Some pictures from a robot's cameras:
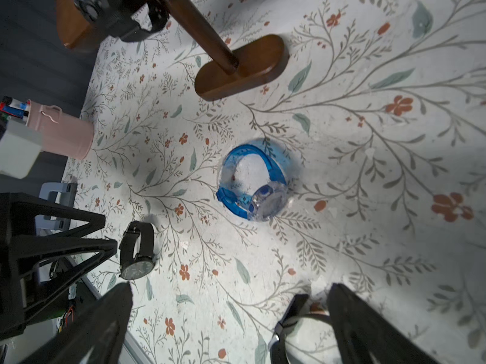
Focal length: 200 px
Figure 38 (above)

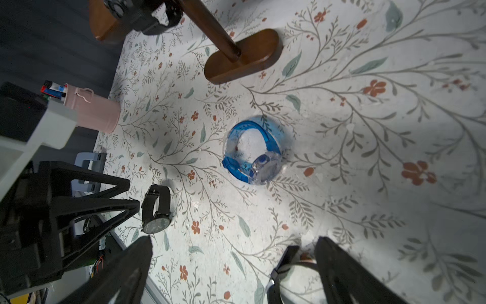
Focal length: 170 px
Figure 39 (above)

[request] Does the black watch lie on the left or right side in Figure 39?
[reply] left
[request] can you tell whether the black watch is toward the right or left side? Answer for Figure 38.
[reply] left
